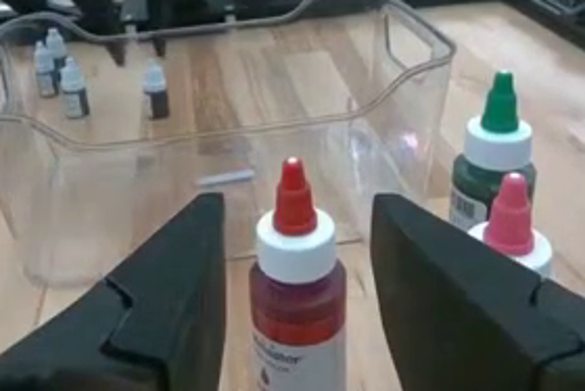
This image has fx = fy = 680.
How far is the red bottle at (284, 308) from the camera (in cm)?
23.7
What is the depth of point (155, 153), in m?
0.33
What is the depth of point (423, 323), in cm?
8.3
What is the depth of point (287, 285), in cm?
22.6
